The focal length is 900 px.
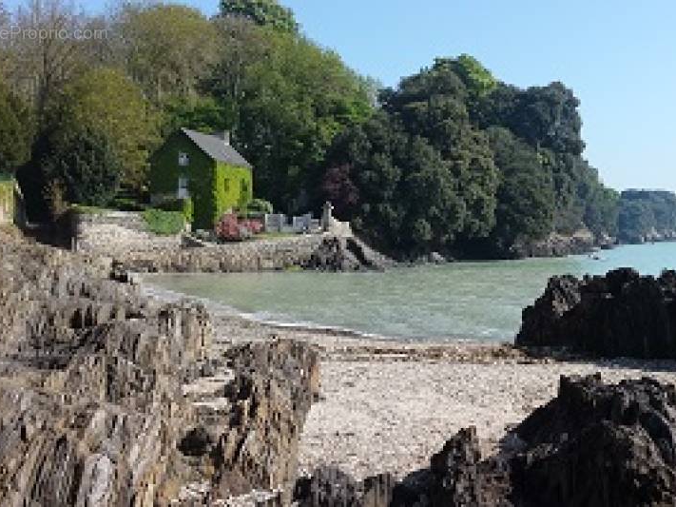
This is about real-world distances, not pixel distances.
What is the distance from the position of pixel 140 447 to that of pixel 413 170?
6278 centimetres

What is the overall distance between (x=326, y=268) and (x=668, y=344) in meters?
35.8

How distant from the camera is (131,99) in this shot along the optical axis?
58058mm

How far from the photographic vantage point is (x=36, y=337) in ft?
47.8

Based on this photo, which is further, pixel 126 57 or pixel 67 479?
pixel 126 57

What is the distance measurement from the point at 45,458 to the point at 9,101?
125ft

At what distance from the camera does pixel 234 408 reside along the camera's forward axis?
36.6ft

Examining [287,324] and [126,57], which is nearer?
[287,324]

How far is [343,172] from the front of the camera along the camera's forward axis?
223 ft

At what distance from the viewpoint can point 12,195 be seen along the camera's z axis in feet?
152

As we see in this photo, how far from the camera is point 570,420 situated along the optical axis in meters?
10.6

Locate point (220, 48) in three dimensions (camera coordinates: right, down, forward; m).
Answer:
(-10.03, -17.40, 76.59)

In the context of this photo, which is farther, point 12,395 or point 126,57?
point 126,57

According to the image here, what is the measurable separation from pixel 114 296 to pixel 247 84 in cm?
5747

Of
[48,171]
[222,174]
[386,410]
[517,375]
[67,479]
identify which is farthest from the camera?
[222,174]

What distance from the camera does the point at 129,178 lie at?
195ft

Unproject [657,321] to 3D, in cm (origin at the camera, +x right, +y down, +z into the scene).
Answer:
(765, 162, 2173)

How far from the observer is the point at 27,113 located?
43.8 metres

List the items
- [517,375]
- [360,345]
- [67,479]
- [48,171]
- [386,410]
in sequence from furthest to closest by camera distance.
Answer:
[48,171]
[360,345]
[517,375]
[386,410]
[67,479]

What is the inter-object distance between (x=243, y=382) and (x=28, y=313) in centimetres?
468

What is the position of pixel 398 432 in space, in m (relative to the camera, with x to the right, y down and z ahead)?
(0.85, 2.49, 12.59)

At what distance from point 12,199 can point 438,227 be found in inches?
1375

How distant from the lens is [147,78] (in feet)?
230
